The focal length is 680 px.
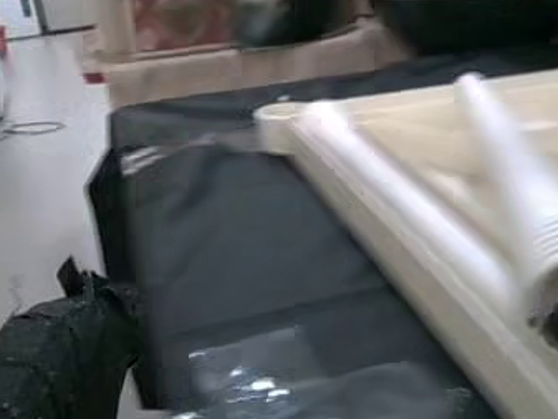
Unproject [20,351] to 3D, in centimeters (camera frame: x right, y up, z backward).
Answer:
(-3.0, -1.6, -7.8)

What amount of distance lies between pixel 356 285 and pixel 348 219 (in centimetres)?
8.2

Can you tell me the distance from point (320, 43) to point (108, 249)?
0.524 metres

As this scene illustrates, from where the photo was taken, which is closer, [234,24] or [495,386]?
[495,386]

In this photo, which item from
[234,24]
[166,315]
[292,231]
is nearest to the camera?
[166,315]

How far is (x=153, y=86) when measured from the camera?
110.9 cm

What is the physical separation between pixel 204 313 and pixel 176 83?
806mm

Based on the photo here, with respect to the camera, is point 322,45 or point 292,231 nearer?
point 292,231

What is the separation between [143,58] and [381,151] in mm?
736

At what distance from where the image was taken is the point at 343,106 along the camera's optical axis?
0.584m

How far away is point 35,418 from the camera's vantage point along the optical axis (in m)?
0.070

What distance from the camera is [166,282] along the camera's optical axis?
407 mm

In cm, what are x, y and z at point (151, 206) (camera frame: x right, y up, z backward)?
(-9.7, 0.2, -52.1)

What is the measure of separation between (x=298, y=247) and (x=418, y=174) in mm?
91

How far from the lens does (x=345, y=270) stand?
40.1cm

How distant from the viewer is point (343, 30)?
3.968ft

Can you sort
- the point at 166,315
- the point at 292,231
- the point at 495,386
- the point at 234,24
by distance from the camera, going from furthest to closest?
the point at 234,24 → the point at 292,231 → the point at 166,315 → the point at 495,386

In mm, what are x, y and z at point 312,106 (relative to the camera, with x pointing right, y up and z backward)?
(28, 85, -566)

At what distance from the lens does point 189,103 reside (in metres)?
0.794

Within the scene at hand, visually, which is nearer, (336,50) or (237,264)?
(237,264)

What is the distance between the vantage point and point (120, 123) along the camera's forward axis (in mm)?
758

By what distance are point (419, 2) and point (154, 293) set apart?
67.9cm

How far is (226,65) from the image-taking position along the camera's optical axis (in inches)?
44.67
